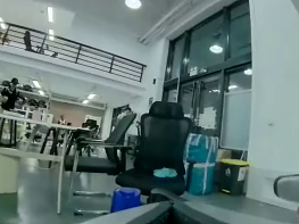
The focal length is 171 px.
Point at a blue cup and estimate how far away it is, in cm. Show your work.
Location: (128, 199)
Endpoints: (111, 200), (141, 200)
Size in the image = 141 − 111 = 30 px
Real size ≈ 5.4 cm
Distance from the camera = focal length × real size / size in the image = 171 × 5.4 / 30 = 30.8 cm
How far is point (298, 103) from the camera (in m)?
2.16
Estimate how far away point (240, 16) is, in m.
3.74
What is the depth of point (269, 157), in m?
2.39
